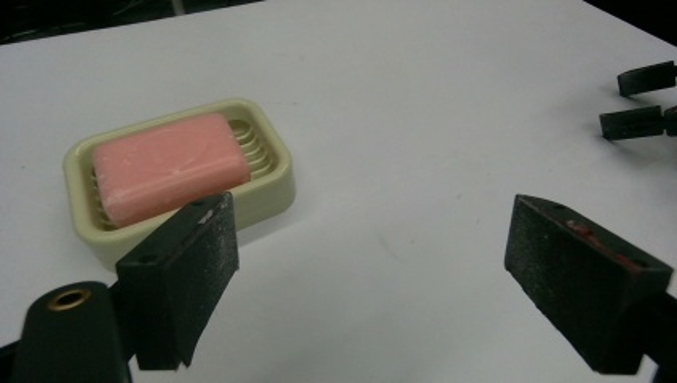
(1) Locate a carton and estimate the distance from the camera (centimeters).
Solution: I can't see the carton here.
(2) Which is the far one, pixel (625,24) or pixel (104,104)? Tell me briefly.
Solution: Probably pixel (625,24).
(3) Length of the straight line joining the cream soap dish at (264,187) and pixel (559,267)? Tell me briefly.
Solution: Estimated: 15.8cm.
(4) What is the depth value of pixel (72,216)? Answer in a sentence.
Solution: The depth is 17.9cm.
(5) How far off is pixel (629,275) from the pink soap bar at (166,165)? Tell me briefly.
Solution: About 19.6cm, straight-line.
